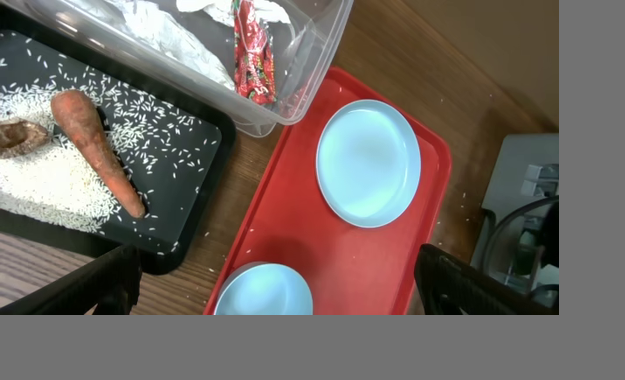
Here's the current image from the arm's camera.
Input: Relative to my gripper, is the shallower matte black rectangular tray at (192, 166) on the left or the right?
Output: left
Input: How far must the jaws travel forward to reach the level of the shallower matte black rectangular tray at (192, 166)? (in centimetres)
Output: around 23.1 centimetres
